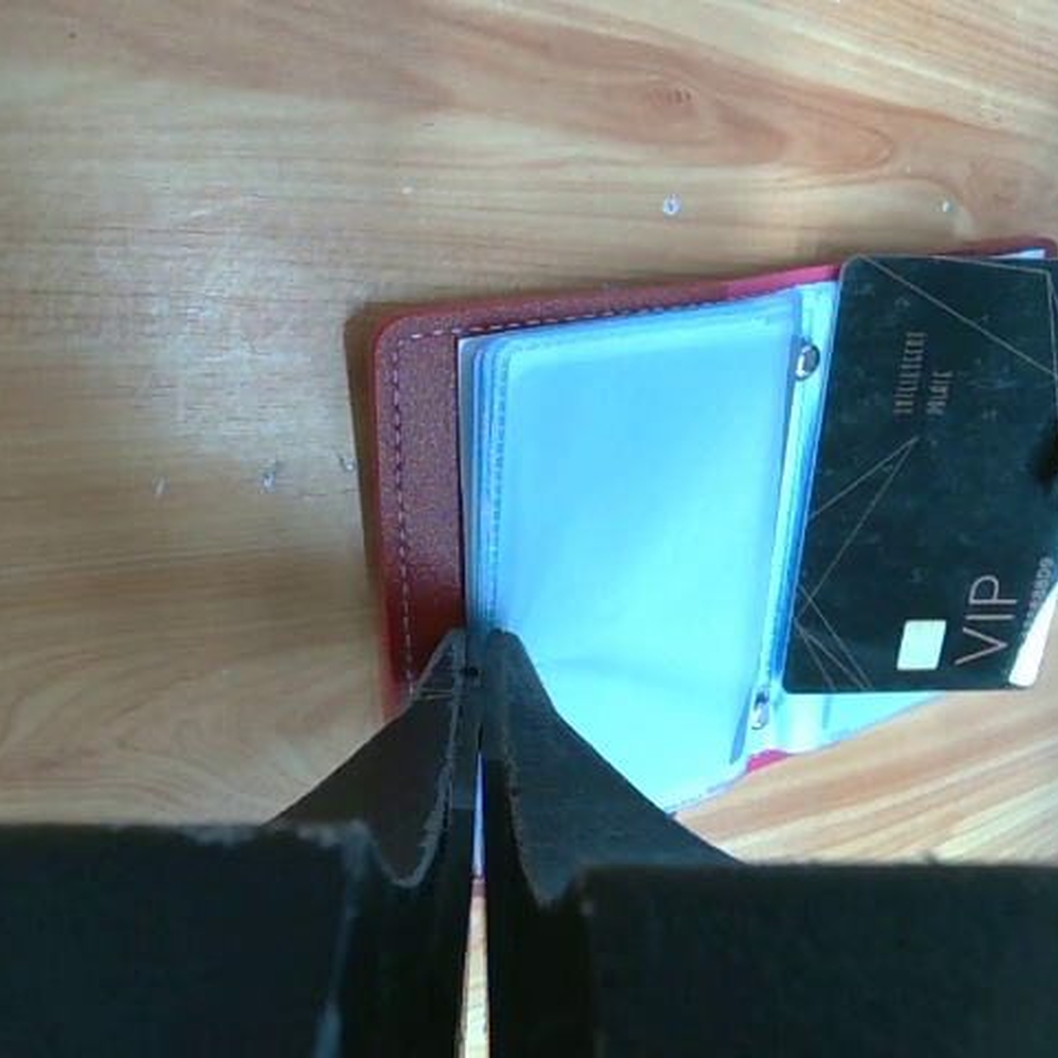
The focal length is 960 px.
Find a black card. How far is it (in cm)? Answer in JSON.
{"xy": [973, 362], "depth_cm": 16.8}
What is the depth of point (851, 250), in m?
0.173
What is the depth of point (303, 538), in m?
0.135
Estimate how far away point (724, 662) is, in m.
0.175
